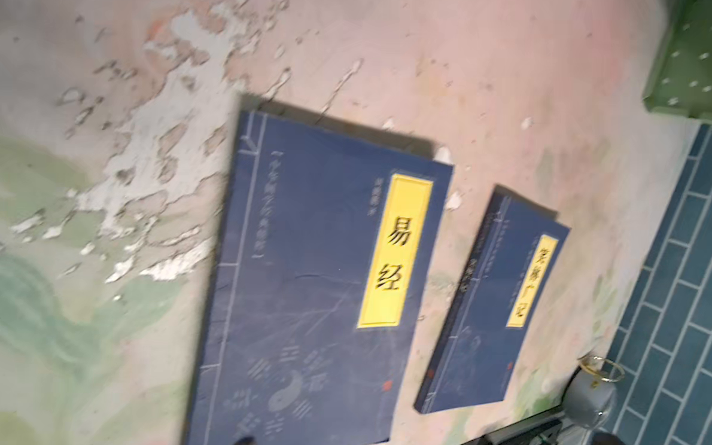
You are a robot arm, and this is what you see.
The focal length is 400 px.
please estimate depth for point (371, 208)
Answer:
22.8 centimetres
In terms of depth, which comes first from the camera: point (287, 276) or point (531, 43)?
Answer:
point (287, 276)
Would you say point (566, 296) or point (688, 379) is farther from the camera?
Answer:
point (688, 379)
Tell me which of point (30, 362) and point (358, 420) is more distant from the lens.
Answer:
point (358, 420)
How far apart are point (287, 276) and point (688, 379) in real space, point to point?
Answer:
80.2 centimetres
